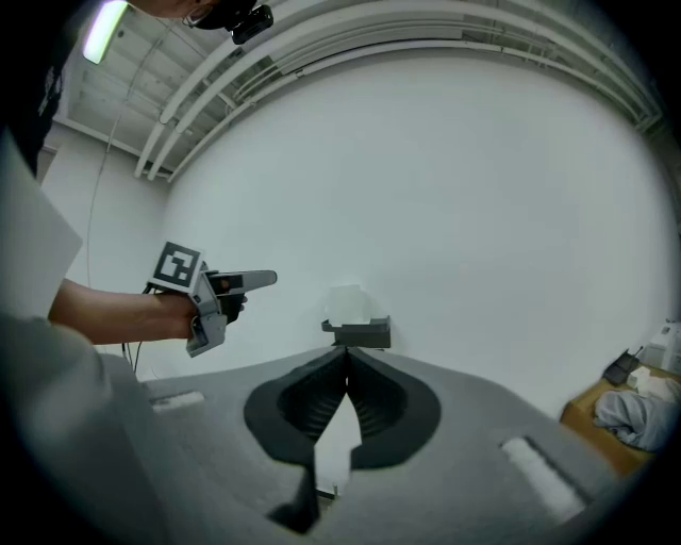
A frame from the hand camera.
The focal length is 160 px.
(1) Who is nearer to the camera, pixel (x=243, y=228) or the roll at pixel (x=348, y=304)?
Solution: the roll at pixel (x=348, y=304)
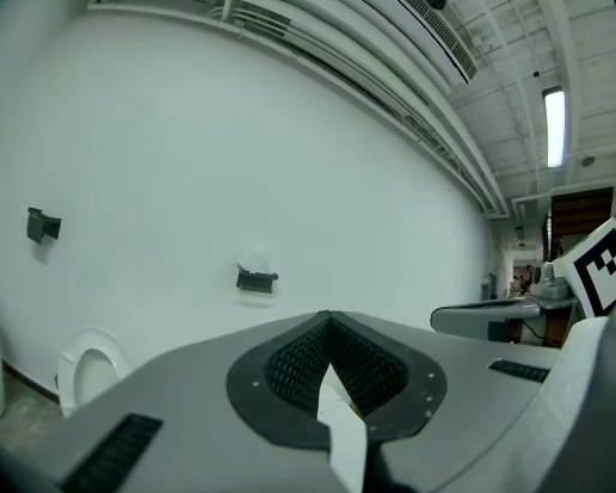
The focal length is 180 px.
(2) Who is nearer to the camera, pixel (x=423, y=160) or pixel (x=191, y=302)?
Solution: pixel (x=191, y=302)
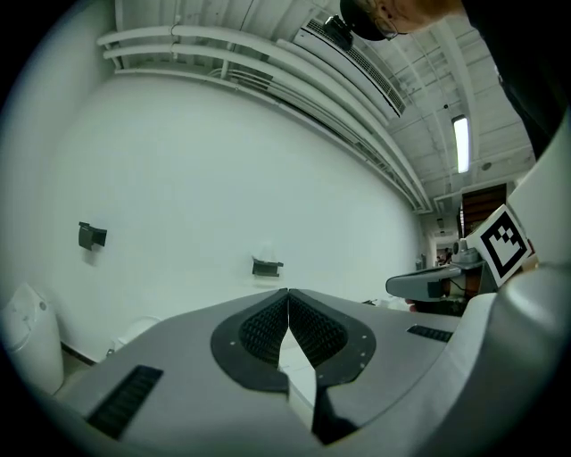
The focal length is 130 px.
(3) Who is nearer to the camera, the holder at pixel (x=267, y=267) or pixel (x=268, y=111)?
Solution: the holder at pixel (x=267, y=267)
